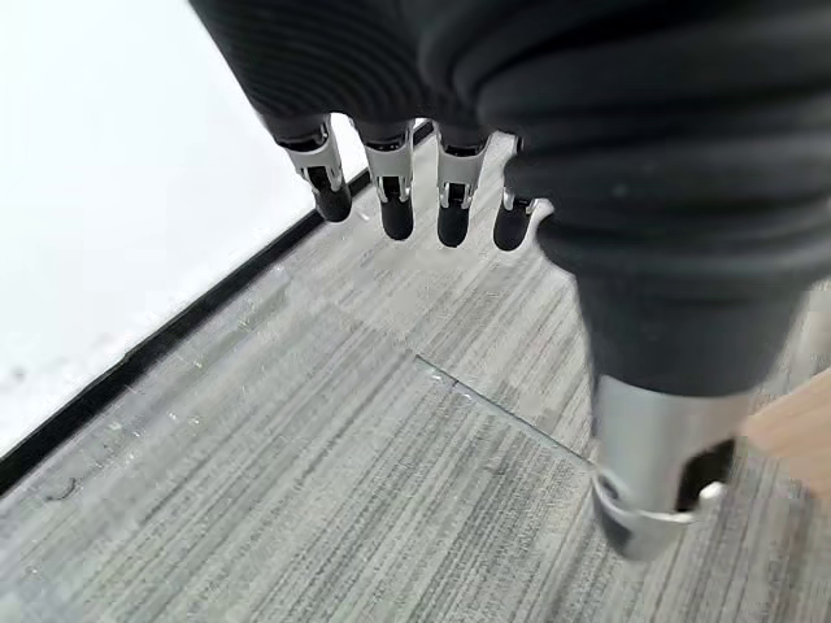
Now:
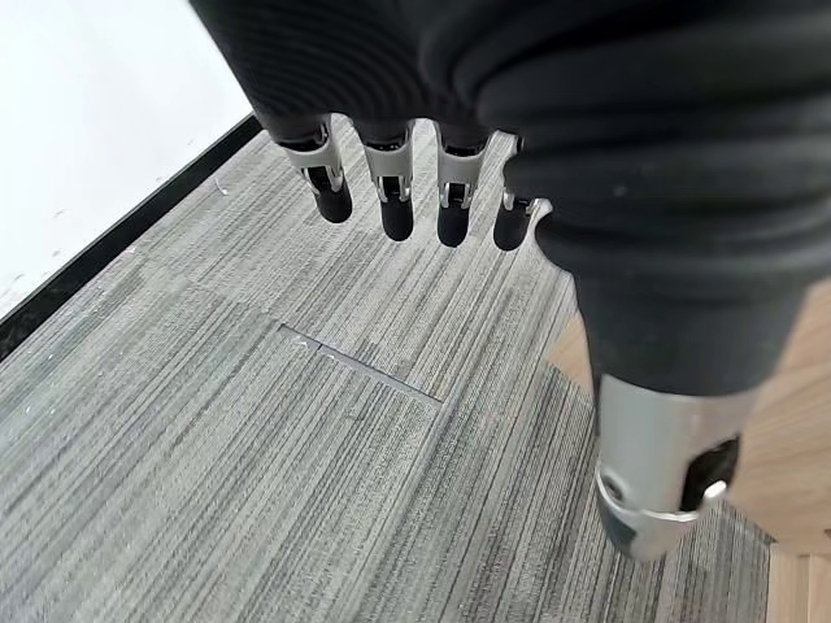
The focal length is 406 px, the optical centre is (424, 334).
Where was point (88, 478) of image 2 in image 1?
[223, 497]
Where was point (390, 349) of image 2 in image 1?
[532, 396]
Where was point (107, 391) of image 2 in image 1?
[247, 406]
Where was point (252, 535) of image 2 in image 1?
[381, 593]
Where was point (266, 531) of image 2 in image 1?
[397, 591]
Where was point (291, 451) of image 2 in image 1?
[424, 499]
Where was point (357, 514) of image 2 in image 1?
[499, 591]
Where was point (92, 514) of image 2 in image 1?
[223, 537]
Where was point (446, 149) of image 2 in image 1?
on the gripper
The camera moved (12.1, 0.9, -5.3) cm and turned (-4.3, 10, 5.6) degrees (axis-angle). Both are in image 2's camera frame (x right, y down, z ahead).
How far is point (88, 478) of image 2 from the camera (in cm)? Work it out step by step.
In image 1: (223, 497)
Lens distortion: small
Without the rotation = (223, 497) rotated by (4.3, -10, -5.6) degrees = (151, 501)
Parallax in x = 151 - 88 = 63 px
Pixels from centre = 151 - 424 = -273 px
Depth = (focal length · move right - pixels from centre · move ahead) / parallax = (406 · 12.1 - (-273) · (-5.3)) / 63 = (4912.6 - 1446.9) / 63 = 3465.7 / 63 = 55.0 cm
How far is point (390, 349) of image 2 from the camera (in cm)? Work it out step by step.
In image 1: (532, 396)
Lens distortion: small
Without the rotation = (532, 396) rotated by (4.3, -10, -5.6) degrees = (462, 357)
Parallax in x = 462 - 390 = 72 px
Pixels from centre = 462 - 424 = 38 px
Depth = (focal length · move right - pixels from centre · move ahead) / parallax = (406 · 12.1 - 38 · (-5.3)) / 72 = (4912.6 - (-201.4)) / 72 = 5114 / 72 = 71.0 cm
